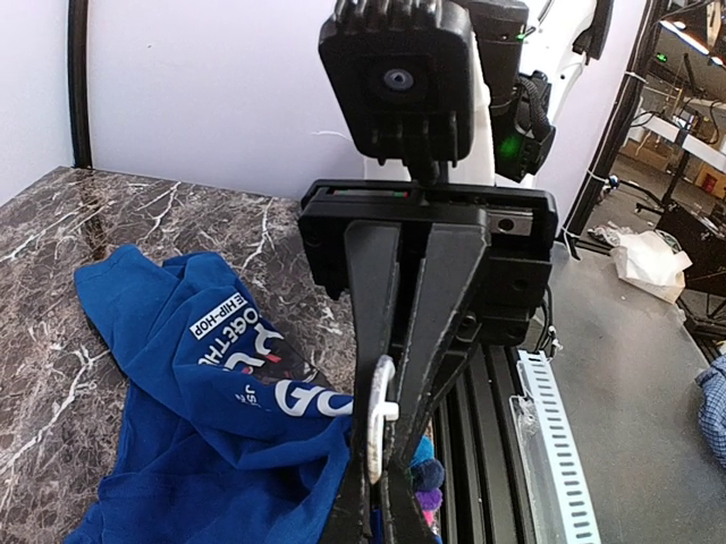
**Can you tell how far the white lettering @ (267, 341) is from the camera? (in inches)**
12.6 in

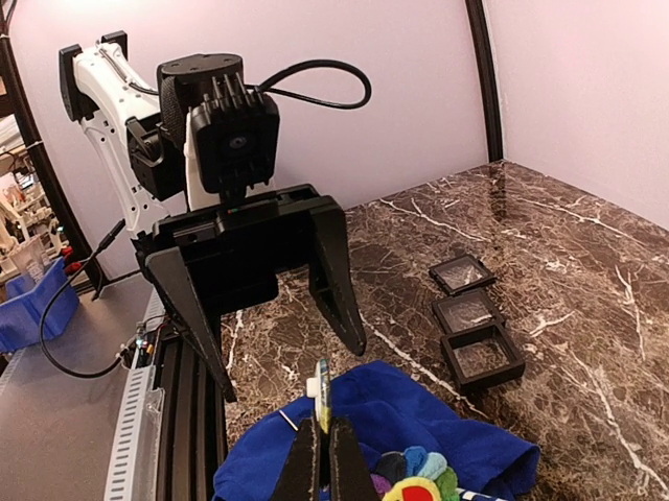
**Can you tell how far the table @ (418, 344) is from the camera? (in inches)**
15.1 in

